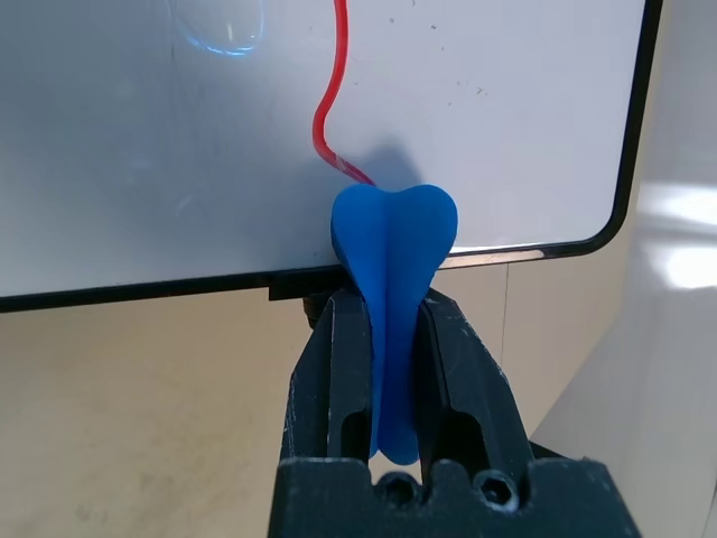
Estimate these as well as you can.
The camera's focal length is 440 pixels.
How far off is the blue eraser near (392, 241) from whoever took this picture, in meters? ~0.110 meters
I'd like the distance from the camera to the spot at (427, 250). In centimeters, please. ~10.8 centimeters
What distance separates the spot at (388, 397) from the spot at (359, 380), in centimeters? ~3.0 centimeters
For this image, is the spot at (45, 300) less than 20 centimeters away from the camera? yes
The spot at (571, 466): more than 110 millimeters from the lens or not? no
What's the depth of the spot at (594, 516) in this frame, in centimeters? ~5.8 centimeters
